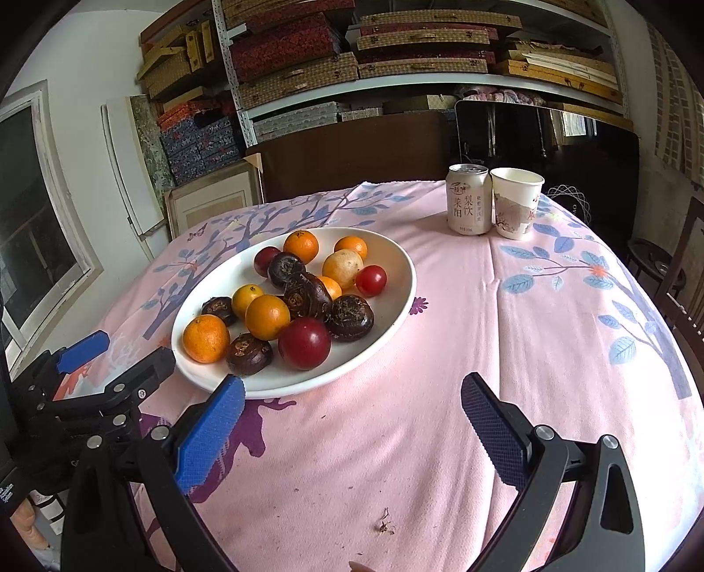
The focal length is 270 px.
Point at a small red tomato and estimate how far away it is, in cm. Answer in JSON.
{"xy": [371, 280], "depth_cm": 25.7}
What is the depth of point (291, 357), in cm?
19.7
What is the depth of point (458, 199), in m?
0.316
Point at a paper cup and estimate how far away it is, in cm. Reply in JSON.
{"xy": [515, 203], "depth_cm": 27.6}
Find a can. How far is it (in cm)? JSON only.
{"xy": [468, 199], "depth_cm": 30.7}
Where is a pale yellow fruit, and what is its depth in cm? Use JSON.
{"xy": [343, 268], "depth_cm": 26.3}
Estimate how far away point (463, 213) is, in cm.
32.3
